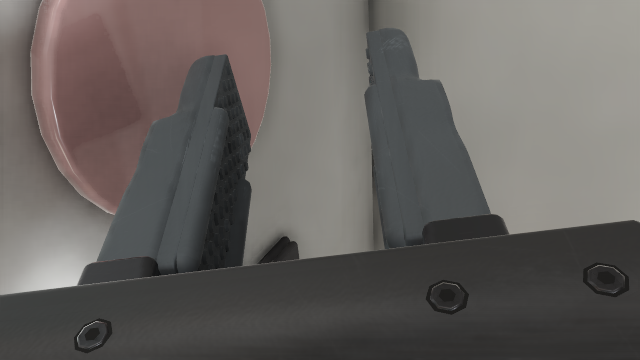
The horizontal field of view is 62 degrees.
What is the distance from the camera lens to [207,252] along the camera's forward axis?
10.3 cm

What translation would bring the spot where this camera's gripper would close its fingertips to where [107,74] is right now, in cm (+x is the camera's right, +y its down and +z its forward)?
(-5.3, -0.2, -0.8)

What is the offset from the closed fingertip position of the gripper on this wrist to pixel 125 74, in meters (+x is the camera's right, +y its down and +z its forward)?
(-0.050, -0.003, -0.003)

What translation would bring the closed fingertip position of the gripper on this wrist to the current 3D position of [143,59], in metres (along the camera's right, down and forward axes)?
(-0.046, -0.008, 0.001)

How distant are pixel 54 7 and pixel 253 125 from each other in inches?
3.50

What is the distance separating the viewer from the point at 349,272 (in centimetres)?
6.7

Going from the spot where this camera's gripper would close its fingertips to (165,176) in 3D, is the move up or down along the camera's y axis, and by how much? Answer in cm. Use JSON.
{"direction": "down", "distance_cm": 2.6}

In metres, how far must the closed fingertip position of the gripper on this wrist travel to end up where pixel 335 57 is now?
0.121

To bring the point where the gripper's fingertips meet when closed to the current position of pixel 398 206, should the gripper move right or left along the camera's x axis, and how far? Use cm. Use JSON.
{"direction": "right", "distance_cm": 1.7}

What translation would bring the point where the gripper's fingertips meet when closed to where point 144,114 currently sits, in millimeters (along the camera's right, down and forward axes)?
(-47, 7, 6)

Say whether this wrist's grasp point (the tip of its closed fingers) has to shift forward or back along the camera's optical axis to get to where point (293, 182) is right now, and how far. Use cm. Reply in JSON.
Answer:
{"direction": "forward", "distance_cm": 10.6}

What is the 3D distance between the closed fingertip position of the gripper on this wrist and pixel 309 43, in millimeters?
98

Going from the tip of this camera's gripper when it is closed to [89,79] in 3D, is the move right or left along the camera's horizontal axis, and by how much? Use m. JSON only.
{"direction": "left", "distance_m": 0.056}

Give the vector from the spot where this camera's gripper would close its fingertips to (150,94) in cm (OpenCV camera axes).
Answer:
(-4.6, 0.1, 0.6)

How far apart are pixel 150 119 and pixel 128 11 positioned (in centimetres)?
3.1

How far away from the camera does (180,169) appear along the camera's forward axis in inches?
4.16

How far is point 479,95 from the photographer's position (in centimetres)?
28.0

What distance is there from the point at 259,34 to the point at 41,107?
0.286 ft

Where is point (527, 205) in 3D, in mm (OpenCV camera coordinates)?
(116, 14, 297)

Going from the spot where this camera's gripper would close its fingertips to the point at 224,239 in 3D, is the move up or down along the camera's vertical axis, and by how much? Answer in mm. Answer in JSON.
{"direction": "down", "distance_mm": 40}
